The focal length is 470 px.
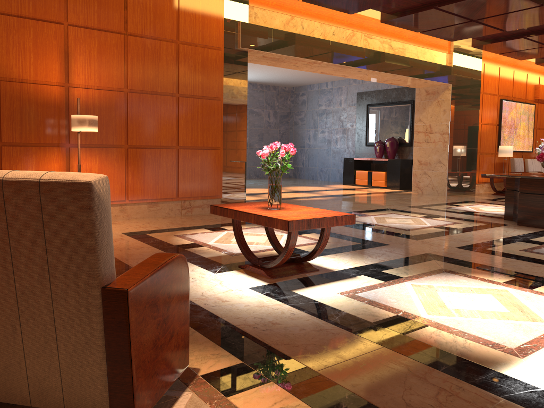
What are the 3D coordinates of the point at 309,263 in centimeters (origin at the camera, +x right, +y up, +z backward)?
(34, -71, -426)

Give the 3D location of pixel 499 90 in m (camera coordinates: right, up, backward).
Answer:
(6.24, 2.60, -12.94)

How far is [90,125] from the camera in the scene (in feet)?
18.5

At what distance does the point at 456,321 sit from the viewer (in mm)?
2970

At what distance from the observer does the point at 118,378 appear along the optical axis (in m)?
1.68

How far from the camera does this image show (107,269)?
1652 mm

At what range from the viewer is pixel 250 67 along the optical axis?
1388 centimetres

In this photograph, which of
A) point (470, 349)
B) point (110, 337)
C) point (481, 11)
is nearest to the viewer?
point (110, 337)

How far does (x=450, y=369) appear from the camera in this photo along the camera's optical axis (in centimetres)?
230

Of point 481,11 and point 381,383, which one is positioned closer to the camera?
point 381,383

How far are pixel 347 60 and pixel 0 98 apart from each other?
6106mm

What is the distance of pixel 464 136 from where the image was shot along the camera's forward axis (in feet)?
39.2

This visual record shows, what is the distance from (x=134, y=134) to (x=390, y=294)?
15.4 feet

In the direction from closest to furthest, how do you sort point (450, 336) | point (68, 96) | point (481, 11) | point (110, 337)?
point (110, 337) < point (450, 336) < point (68, 96) < point (481, 11)

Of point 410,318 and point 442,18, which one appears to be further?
point 442,18

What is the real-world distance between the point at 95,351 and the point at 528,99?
1517 centimetres

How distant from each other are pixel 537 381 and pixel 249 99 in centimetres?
1544

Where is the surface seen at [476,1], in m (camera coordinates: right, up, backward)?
(3.00, 2.69, -6.89)

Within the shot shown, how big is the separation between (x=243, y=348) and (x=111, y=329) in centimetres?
101

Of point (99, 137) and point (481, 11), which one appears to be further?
point (481, 11)

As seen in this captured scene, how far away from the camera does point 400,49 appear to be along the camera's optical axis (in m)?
10.4

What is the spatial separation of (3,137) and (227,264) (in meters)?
3.56

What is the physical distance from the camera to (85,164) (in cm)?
647
